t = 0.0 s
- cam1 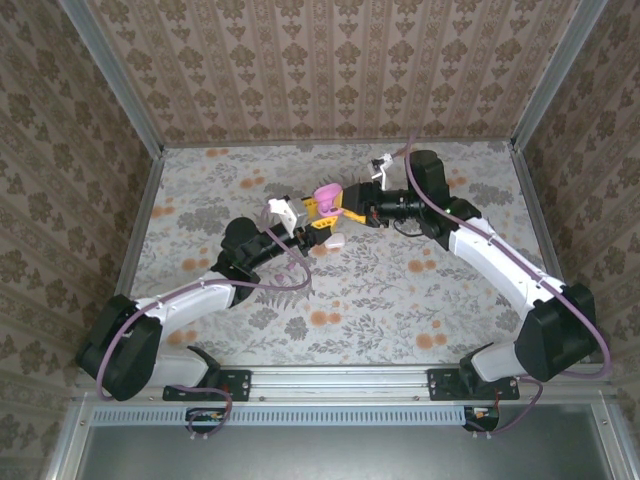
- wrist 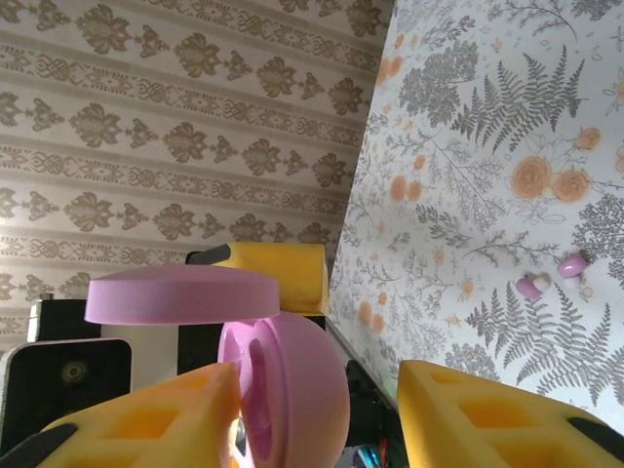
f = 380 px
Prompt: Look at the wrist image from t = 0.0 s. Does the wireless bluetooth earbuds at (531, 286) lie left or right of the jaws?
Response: Right

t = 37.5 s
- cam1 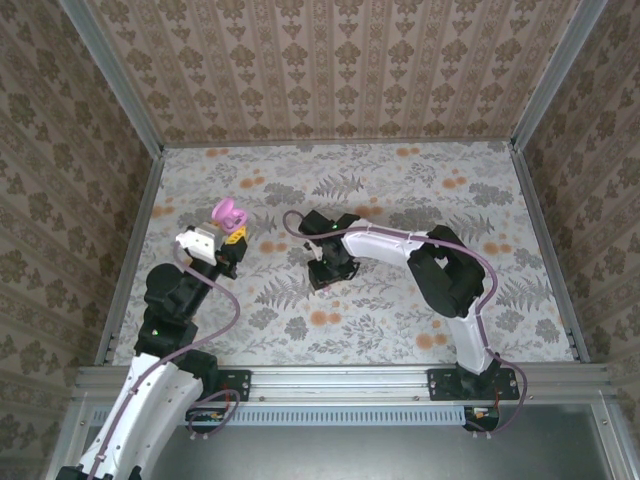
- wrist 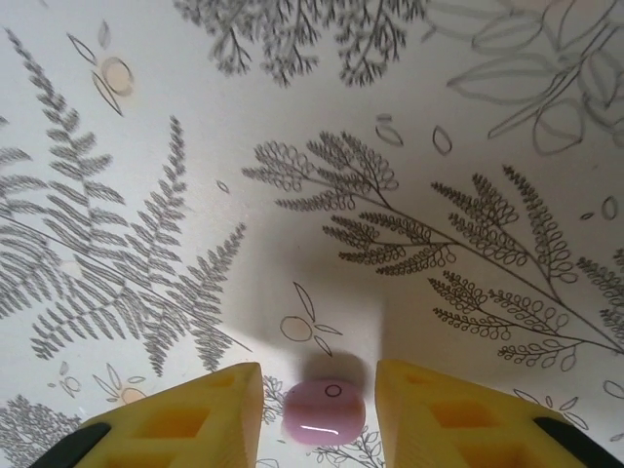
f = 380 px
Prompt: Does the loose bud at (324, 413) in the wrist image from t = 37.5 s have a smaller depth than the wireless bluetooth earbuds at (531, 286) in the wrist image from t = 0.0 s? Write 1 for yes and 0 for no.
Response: 1

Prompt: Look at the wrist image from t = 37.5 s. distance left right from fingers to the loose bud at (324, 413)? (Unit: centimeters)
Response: Right: 0.1 cm

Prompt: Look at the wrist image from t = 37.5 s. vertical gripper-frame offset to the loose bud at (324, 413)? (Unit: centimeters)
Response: Down: 0.9 cm

